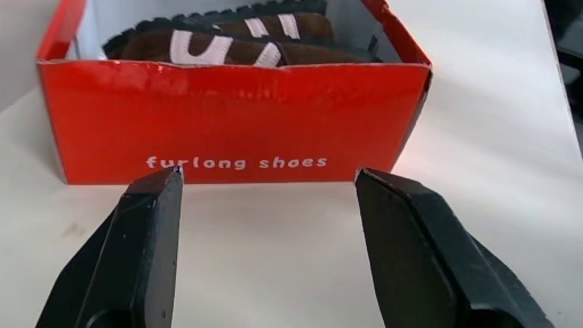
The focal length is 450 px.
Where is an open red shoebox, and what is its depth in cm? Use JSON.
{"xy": [231, 126], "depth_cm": 23.3}
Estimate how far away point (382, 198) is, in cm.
8.6
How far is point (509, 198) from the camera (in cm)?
27.2
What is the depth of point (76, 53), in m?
0.26
